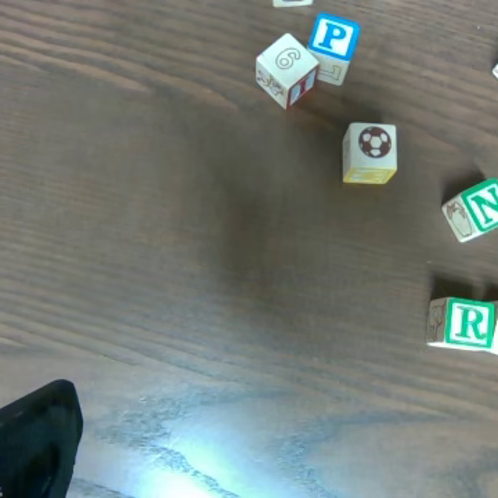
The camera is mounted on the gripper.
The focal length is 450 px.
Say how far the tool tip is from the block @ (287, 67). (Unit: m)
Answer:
My estimate: 0.245 metres.
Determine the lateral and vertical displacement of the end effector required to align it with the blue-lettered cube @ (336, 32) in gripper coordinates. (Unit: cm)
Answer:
Shift 2.6 centimetres to the right and 7.1 centimetres up.
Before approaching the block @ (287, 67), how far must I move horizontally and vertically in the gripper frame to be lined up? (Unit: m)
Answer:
To line the gripper up with the block @ (287, 67) in its own frame, it should move 0.007 metres to the left and 0.051 metres up.
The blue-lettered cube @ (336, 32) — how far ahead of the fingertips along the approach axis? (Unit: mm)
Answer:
The blue-lettered cube @ (336, 32) is 259 millimetres ahead.
